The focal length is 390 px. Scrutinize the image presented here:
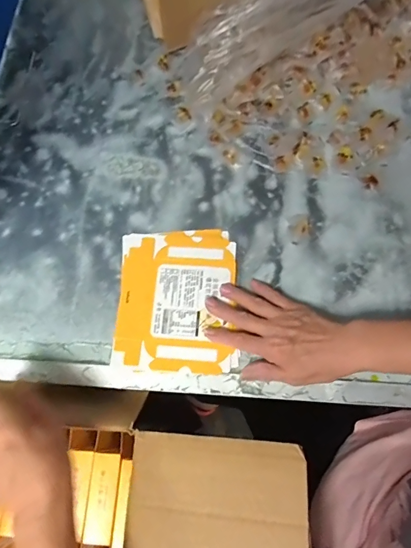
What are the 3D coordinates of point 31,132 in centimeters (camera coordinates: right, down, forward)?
(-25.9, -21.0, 58.0)

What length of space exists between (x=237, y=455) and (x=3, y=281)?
1.163 ft

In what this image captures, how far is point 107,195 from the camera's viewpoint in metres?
0.533

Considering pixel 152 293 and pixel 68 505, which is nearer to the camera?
pixel 68 505

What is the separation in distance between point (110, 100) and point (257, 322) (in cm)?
40.7

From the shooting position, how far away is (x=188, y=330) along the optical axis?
1.527 ft

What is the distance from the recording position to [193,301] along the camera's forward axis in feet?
1.564

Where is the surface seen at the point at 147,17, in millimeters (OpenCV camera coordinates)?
(-96, -423, 643)

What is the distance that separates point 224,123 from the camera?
558mm

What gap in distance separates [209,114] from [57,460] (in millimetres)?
439

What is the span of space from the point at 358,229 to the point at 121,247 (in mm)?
311

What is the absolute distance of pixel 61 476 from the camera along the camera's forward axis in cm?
34.6

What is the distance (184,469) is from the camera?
381mm

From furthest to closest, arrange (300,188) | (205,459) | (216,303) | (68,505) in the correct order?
(300,188), (216,303), (205,459), (68,505)

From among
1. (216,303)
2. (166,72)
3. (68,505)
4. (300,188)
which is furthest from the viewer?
(166,72)

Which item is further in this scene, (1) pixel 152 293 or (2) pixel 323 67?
(2) pixel 323 67

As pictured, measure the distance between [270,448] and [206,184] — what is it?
338 mm

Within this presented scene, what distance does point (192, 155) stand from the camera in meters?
0.555

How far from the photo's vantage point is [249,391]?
44.2 centimetres

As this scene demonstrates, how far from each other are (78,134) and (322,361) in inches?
18.02

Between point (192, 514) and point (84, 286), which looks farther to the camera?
point (84, 286)

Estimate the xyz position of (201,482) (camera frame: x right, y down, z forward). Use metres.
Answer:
(-0.004, 0.200, 0.374)

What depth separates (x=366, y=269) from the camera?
1.608 feet
